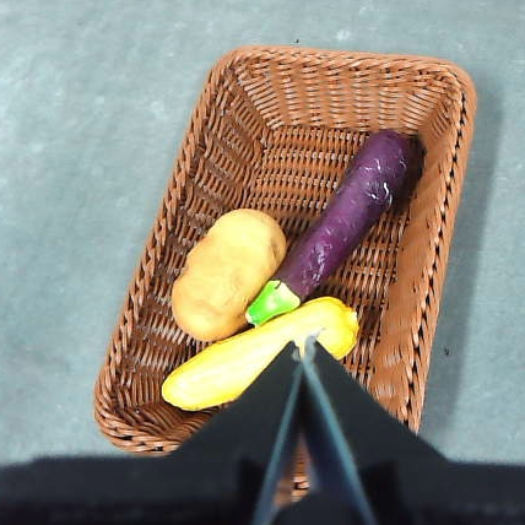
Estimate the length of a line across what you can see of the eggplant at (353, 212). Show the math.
Real span ≈ 15.1 cm
Endpoints: (282, 313), (408, 136)
Apparent span = sqrt((408 - 282)^2 + (313 - 136)^2) = 217 px
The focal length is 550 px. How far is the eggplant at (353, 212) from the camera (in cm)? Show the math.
Depth = focal length * real span / apparent span = 550 * 15.1 / 217 = 38.3 cm
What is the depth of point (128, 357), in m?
0.348
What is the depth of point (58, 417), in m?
0.399
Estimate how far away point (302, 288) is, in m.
0.340
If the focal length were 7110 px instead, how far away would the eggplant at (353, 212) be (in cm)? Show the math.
Depth = focal length * real span / apparent span = 7110 * 15.1 / 217 = 494.8 cm
